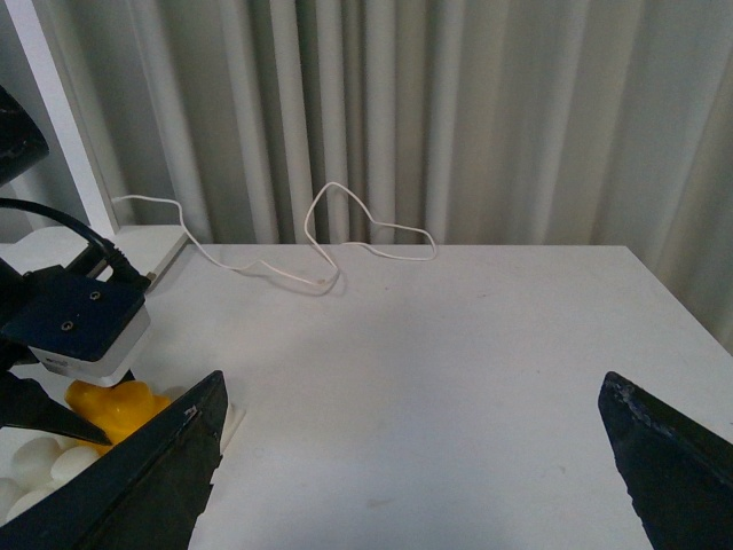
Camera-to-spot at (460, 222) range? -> approximately 625 millimeters
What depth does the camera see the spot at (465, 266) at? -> approximately 549 millimeters
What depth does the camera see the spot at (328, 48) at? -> approximately 505 millimeters
